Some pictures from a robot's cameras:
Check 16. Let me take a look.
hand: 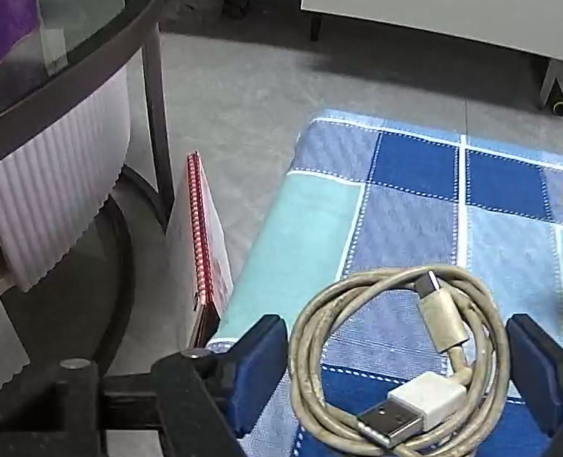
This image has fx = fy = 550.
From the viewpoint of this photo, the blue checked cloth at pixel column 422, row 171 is 35.9 centimeters away.
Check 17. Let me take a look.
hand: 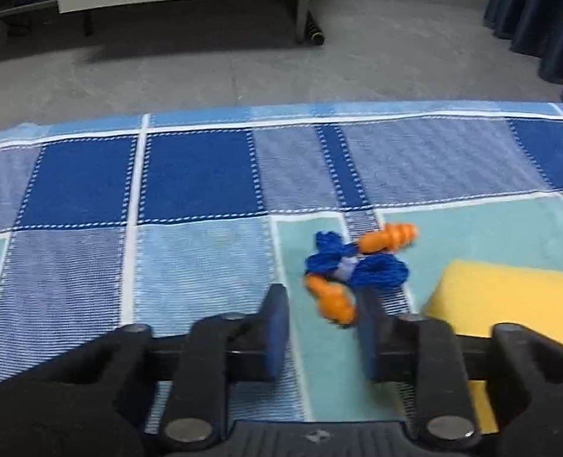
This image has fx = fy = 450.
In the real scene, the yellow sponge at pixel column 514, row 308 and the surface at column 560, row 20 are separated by 130.0 centimeters, point to point.
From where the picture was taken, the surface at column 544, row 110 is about 30.0 centimeters away.
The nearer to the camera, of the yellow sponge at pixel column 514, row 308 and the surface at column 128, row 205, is the yellow sponge at pixel column 514, row 308.
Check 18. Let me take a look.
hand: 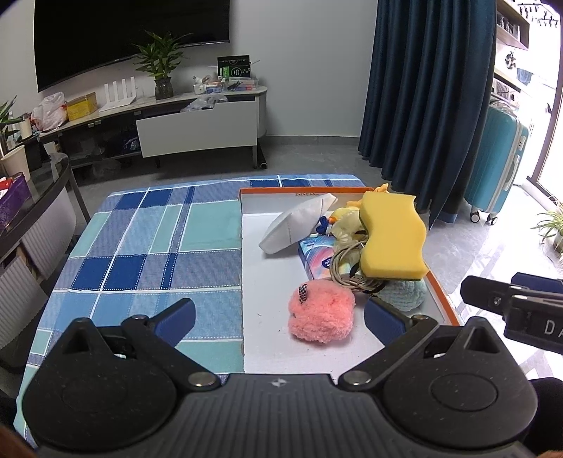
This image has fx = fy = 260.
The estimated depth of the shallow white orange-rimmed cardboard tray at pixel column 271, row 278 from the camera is 33.8 centimeters.
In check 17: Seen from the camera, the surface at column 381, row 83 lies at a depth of 103.6 centimeters.
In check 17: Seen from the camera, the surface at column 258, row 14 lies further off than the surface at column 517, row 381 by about 116.8 centimeters.
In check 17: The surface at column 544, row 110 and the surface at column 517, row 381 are 30.7 centimeters apart.
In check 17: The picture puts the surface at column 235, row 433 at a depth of 6.2 centimeters.
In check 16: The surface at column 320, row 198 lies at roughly 33.3 centimeters from the camera.
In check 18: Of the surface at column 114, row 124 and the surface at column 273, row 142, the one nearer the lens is the surface at column 114, row 124.
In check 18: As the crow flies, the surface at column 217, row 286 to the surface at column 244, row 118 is 106.3 centimeters.
